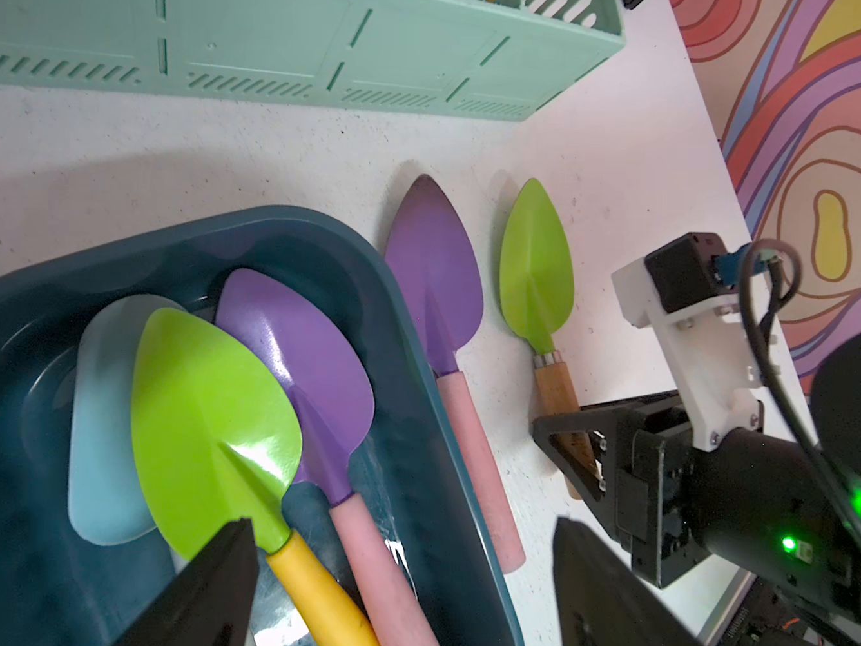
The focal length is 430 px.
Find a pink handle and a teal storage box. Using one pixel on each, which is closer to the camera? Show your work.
Pink handle: at (401, 626), depth ≈ 21.0 cm
Teal storage box: at (104, 6), depth ≈ 15.9 cm
Depths: 15.9 < 21.0
Closer: teal storage box
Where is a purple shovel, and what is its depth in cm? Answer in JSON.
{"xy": [267, 317], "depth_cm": 21.0}
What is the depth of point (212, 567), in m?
0.078
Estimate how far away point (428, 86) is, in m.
0.256
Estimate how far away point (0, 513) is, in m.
0.150
